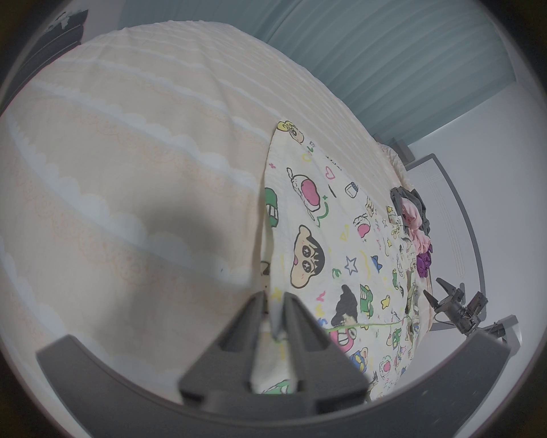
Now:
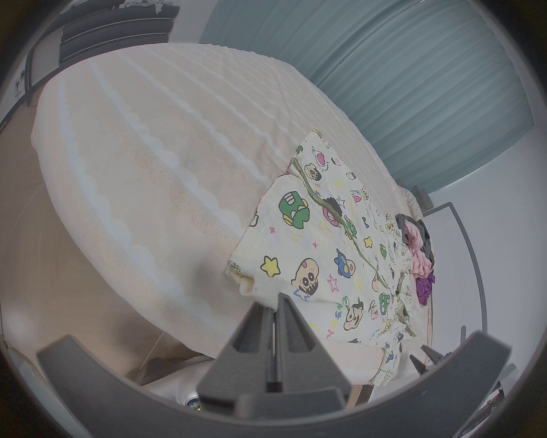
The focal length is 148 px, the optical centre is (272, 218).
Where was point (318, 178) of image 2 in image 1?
[315, 267]
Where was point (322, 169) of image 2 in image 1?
[317, 225]
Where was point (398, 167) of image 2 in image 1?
[373, 122]
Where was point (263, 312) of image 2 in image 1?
on the gripper
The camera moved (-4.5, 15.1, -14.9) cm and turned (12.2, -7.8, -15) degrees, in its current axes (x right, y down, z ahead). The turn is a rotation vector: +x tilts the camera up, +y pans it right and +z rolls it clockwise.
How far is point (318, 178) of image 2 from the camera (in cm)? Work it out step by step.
Same point in image 1: (315, 267)
Lens distortion: small
Without the rotation = (315, 267) rotated by (-12.2, 7.8, 15) degrees = (323, 323)
Parallax in y = 323 - 178 = 145 px
Pixels from centre = 323 - 218 = 105 px
Depth = (focal length × move down - pixels from centre × move ahead) / parallax = (148 × 15.1 - 105 × (-14.9)) / 145 = (2234.8 - (-1564.5)) / 145 = 3799.3 / 145 = 26.2 cm
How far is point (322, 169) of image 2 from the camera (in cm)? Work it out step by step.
Same point in image 1: (317, 225)
Lens distortion: small
Without the rotation = (317, 225) rotated by (-12.2, 7.8, 15) degrees = (334, 274)
Parallax in y = 274 - 169 = 105 px
Pixels from centre = 274 - 218 = 56 px
Depth = (focal length × move down - pixels from centre × move ahead) / parallax = (148 × 15.1 - 56 × (-14.9)) / 105 = (2234.8 - (-834.4)) / 105 = 3069.2 / 105 = 29.2 cm
